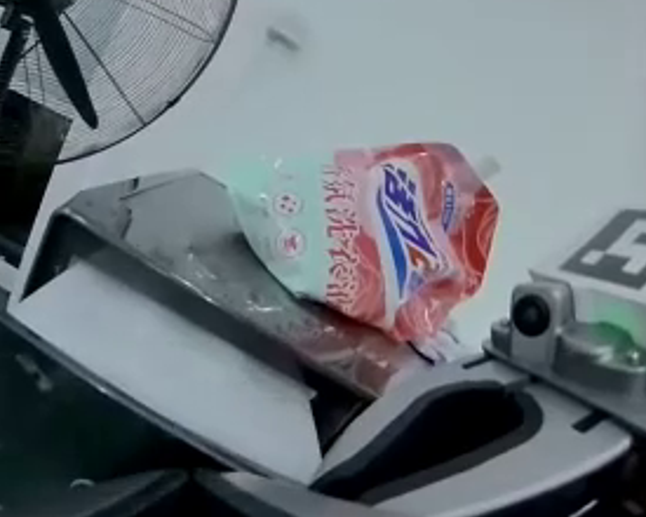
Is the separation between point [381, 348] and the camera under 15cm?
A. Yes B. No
B

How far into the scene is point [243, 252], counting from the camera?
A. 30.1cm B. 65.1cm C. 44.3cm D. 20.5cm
A

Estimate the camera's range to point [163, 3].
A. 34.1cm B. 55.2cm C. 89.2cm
B

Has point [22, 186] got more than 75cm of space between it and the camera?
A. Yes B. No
A

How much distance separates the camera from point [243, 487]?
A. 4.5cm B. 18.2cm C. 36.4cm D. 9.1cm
D

